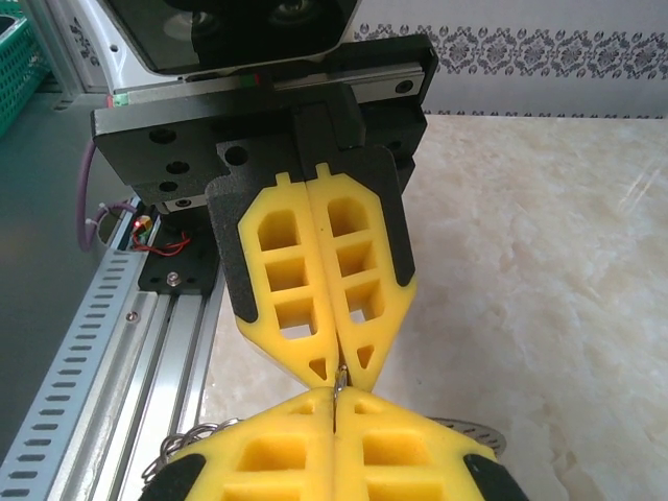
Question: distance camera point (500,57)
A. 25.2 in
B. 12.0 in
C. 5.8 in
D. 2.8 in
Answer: A

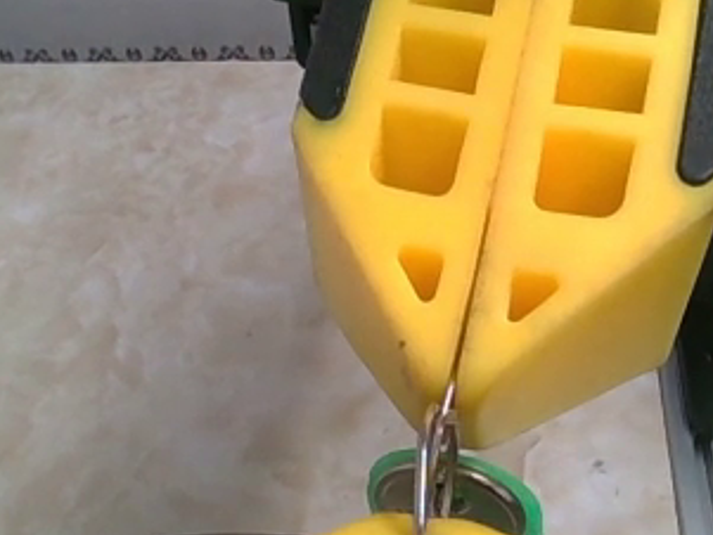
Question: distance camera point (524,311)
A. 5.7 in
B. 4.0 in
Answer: B

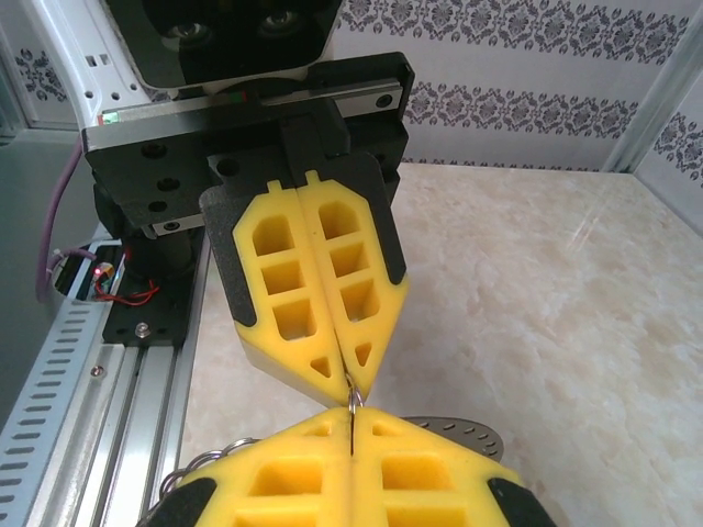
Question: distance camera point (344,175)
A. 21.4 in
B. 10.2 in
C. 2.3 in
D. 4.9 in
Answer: D

